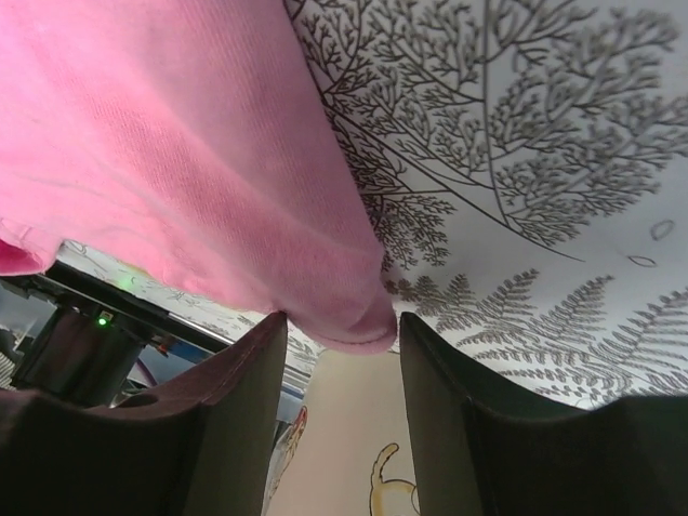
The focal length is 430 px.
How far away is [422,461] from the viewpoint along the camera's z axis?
106 mm

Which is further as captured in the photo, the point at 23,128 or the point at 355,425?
the point at 355,425

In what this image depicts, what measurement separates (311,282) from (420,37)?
0.234 feet

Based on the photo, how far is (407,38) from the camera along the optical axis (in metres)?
0.071

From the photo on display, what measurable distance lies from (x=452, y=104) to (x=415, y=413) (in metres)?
0.079

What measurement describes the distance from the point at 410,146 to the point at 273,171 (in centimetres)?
3.0

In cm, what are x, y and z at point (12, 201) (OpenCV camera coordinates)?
(-12.0, -2.0, 15.3)

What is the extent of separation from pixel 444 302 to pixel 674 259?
6.8 cm

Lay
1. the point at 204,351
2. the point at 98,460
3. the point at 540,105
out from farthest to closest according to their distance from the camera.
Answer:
the point at 204,351 → the point at 540,105 → the point at 98,460

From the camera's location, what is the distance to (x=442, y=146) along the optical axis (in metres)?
0.089

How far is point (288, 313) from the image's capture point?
0.474 feet

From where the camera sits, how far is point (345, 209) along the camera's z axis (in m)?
0.105

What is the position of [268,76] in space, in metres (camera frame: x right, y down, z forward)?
(-0.014, -0.033, 0.078)

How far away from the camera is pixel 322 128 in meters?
0.090

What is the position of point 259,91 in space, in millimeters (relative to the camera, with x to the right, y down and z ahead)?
(-16, -31, 79)

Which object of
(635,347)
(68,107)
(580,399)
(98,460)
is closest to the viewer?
(98,460)

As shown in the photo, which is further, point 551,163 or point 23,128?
point 23,128

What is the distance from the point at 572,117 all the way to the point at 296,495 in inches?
7.21

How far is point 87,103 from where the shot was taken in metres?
0.093

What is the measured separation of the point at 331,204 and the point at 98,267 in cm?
18.8

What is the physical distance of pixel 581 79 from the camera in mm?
68

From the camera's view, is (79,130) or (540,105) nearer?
(540,105)

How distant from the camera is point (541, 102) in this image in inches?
2.91
